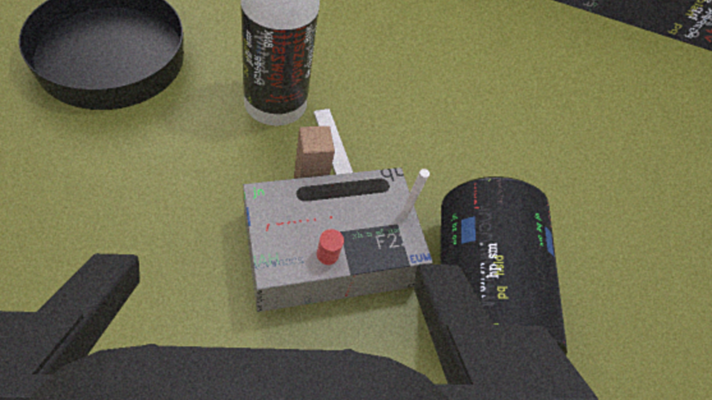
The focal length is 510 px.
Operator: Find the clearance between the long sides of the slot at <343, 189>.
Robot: 1.2 cm
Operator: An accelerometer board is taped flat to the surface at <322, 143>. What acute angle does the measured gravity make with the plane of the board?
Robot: 89 deg
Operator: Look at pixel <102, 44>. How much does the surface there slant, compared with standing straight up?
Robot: 90 deg
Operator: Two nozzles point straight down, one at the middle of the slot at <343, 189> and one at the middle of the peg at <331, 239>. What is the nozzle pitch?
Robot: 5.0 cm
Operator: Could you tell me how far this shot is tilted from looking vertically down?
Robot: 32 deg
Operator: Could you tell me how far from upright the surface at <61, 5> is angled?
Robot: 5 deg
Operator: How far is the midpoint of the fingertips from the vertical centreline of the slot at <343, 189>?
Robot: 13.2 cm
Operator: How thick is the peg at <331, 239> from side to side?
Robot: 1.5 cm
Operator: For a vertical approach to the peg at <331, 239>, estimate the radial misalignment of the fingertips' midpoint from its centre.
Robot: 8.2 cm
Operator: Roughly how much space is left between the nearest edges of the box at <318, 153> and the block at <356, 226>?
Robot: 0.5 cm
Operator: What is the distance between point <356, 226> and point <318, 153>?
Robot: 5.5 cm
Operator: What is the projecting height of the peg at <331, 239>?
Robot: 2.1 cm
